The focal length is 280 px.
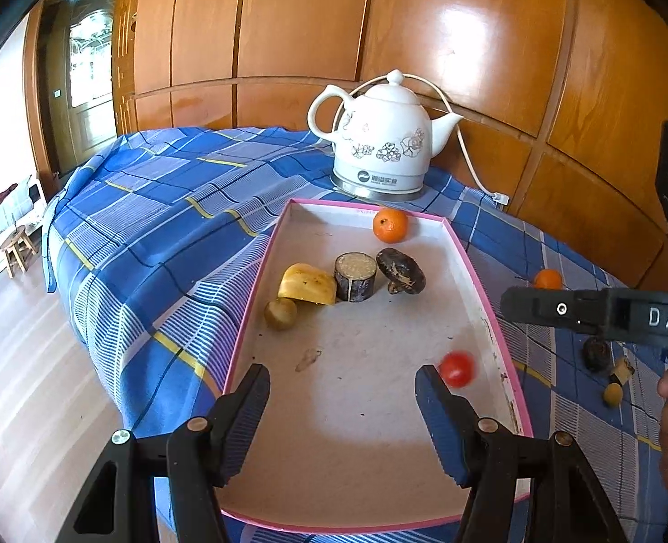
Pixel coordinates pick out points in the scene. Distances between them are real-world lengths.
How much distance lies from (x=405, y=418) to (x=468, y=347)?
3.42 inches

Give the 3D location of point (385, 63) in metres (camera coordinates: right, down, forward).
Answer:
(0.097, -0.421, 0.439)

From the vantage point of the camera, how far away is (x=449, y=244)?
0.940 feet

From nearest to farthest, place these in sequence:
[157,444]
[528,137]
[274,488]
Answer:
[157,444] < [274,488] < [528,137]

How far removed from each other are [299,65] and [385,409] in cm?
68.4

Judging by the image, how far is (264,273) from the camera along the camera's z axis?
21.9 centimetres

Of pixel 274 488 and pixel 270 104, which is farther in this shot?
pixel 270 104

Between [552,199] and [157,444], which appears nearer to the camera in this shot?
[157,444]

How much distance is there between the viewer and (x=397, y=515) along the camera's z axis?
0.351 ft

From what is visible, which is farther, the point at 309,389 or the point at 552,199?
the point at 552,199

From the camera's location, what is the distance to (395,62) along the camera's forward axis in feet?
1.405

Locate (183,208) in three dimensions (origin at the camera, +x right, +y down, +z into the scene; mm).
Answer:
(-193, -84, 314)

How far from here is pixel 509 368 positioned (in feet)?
0.530

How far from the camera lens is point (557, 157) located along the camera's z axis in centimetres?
36.5

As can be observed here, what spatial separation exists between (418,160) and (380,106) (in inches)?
3.69

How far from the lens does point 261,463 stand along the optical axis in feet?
0.417

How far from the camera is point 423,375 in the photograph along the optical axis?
4.01 inches

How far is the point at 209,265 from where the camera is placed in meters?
0.251

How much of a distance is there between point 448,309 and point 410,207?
0.646 feet

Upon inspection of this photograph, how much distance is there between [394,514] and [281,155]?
19.85 inches

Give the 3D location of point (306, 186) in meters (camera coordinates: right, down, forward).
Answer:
(-0.040, -0.127, 0.400)

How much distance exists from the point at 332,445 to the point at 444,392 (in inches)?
3.52

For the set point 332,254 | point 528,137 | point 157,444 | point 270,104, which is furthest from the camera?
point 270,104
